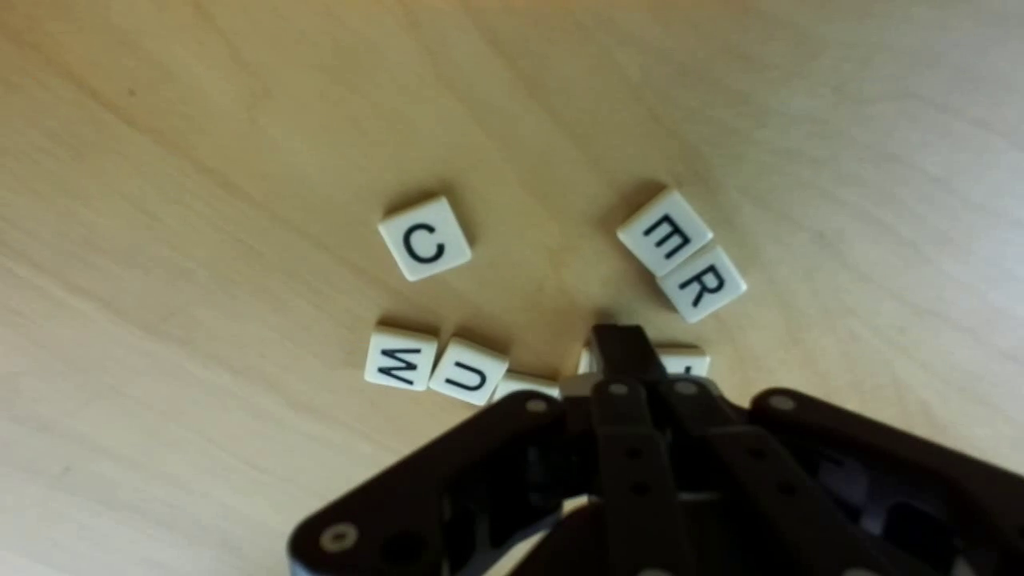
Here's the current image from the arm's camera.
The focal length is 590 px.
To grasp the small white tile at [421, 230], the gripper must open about 19 mm.
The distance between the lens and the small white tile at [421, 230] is 150 mm.
